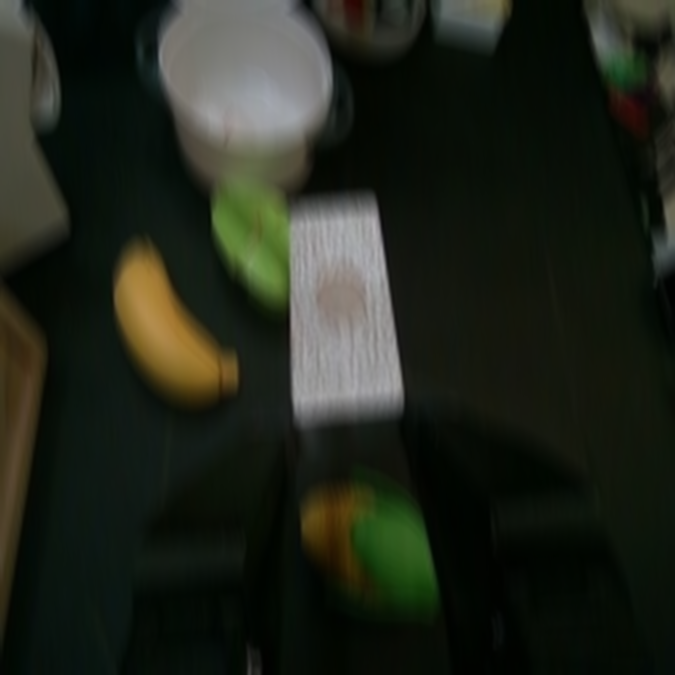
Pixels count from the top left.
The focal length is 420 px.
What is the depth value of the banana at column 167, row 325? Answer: 23.3 centimetres or so.
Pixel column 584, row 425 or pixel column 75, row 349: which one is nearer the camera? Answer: Should be pixel column 75, row 349.
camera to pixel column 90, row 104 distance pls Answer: Maybe 30.9 centimetres.
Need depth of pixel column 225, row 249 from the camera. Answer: Pixel column 225, row 249 sits about 26.0 centimetres away.
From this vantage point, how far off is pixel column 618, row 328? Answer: It's about 34.6 centimetres away.
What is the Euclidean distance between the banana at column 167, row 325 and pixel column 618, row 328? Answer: roughly 35.1 centimetres
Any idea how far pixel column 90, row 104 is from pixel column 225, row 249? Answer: Roughly 15.5 centimetres.
